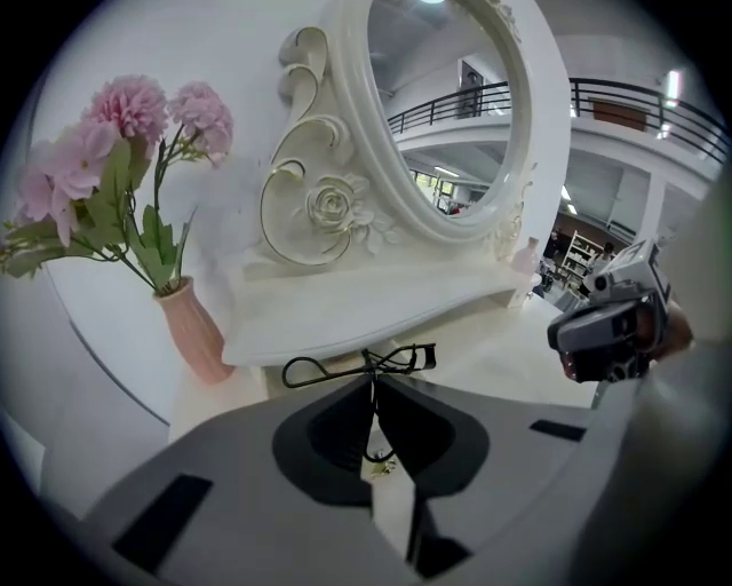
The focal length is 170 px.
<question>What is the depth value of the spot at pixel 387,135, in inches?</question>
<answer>7in or so.</answer>
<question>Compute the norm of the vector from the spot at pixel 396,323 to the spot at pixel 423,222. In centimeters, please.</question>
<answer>I'd say 18cm.</answer>
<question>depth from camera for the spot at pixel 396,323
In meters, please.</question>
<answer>Roughly 0.17m from the viewpoint.</answer>
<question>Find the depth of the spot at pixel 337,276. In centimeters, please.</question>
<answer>The camera is 25cm from the spot at pixel 337,276.</answer>
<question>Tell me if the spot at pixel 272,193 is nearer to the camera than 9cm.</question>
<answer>no</answer>
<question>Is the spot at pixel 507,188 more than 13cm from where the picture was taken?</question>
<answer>yes</answer>
